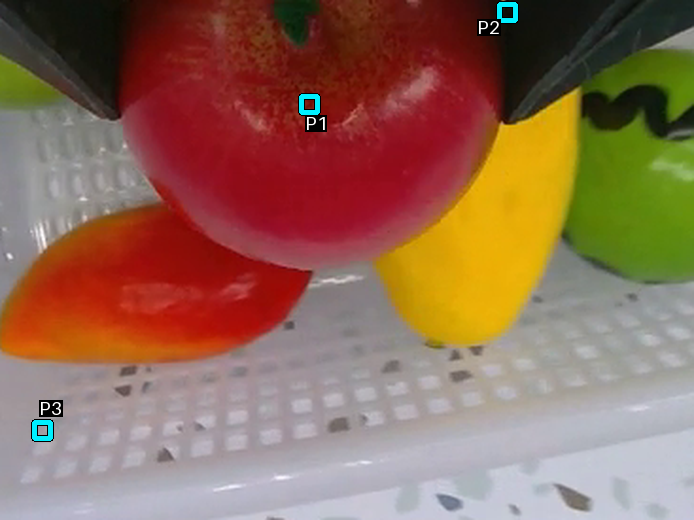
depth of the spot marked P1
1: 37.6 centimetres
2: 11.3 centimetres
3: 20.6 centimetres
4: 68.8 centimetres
2
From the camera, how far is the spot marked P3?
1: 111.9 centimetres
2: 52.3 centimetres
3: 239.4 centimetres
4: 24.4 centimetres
4
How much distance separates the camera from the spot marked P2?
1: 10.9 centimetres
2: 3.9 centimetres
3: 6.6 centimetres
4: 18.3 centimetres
1
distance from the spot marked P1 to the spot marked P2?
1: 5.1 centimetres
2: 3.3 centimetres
2
